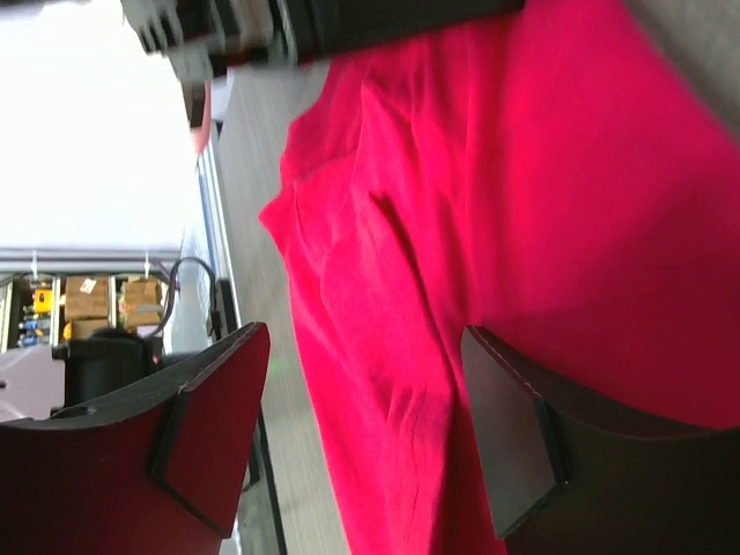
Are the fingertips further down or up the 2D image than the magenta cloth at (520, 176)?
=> down
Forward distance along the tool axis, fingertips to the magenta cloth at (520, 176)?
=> 2 cm
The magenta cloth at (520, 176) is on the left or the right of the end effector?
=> right
